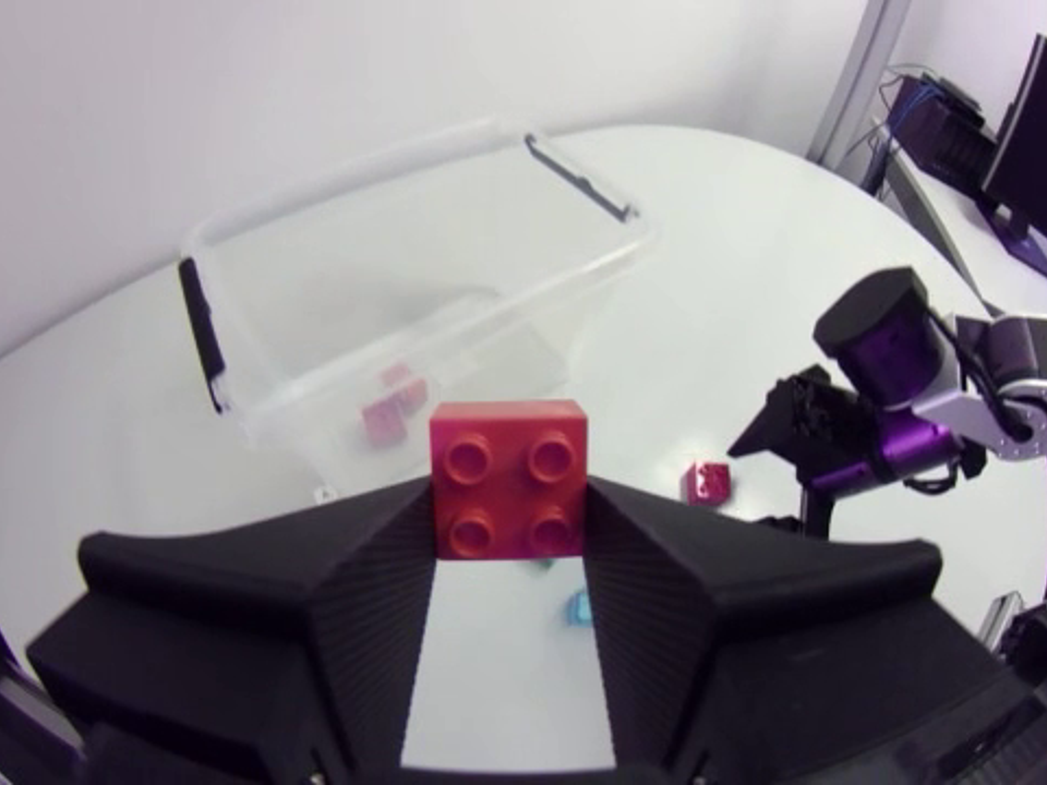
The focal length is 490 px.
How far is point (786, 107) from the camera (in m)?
0.968
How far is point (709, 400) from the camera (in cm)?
43.5
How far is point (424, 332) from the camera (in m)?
0.466
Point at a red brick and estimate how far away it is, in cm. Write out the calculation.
Position in the image: (511, 474)
Endpoints: (432, 480), (585, 480)
Apparent size = 585 - 432 = 153 px
Real size ≈ 3.1 cm
Distance from the camera = focal length * real size / apparent size = 490 * 3.1 / 153 = 9.9 cm
